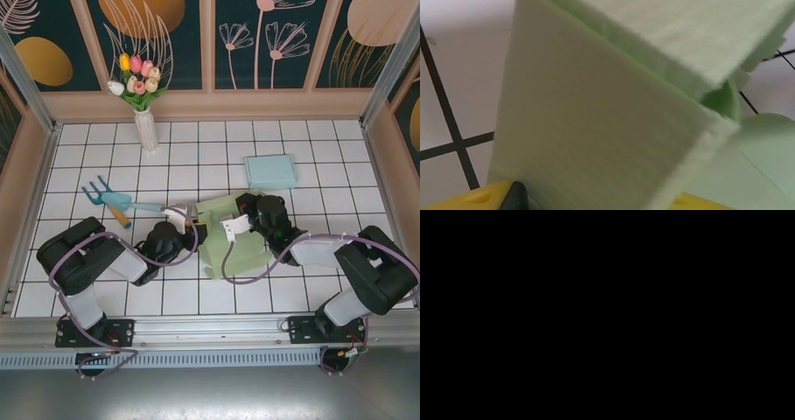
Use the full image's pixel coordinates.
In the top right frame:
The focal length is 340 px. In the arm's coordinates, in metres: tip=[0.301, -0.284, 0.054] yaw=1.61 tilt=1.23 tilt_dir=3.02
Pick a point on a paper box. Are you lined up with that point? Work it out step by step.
Paper box: pixel (641, 80)
Going straight down, the gripper lands at: (575, 197)
Offset right in the image ≈ -0.013 m, ignoring height (the point only appears right of the landing spot because of the viewpoint)
Offset up in the image ≈ -0.004 m
Image right, in the arm's axes = (cos(yaw), sin(yaw)) = (cos(1.61), sin(1.61)) = (-0.039, 0.999)
Image up, in the arm's axes = (-sin(yaw), cos(yaw)) = (-0.999, -0.039)
Move = offset right × image right + offset up × image up = -0.013 × (-0.039, 0.999) + (-0.004) × (-0.999, -0.039) = (0.005, -0.013) m
New position = tip + move = (0.301, -0.284) + (0.005, -0.013) = (0.306, -0.297) m
Length of the move = √(0.005² + (-0.013)²) = 0.014 m
Lined up (within 0.02 m)? 0.014 < 0.02, so yes
